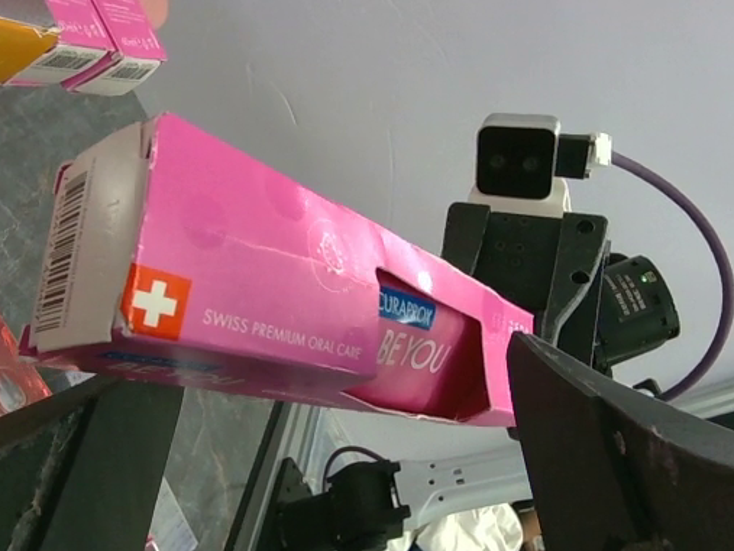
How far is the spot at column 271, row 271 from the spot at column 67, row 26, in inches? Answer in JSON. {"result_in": 5.9}
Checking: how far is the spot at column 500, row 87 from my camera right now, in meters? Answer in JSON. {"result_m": 0.736}
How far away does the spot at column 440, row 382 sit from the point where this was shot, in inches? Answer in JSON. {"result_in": 5.7}
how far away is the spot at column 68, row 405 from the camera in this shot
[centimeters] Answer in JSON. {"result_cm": 9.4}
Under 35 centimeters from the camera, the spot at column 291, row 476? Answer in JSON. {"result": false}
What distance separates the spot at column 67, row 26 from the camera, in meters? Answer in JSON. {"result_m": 0.188}
